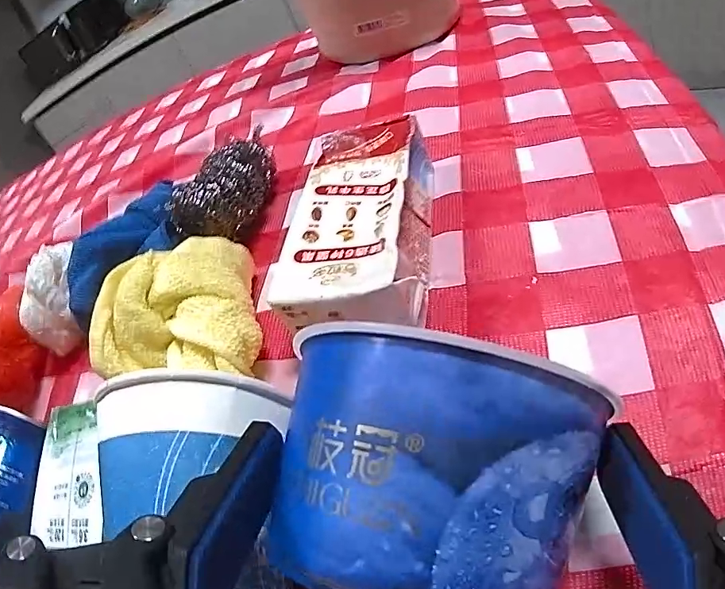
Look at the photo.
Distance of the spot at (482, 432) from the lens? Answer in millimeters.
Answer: 82
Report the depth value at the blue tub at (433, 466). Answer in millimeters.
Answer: 80
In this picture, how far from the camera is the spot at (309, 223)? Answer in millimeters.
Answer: 200
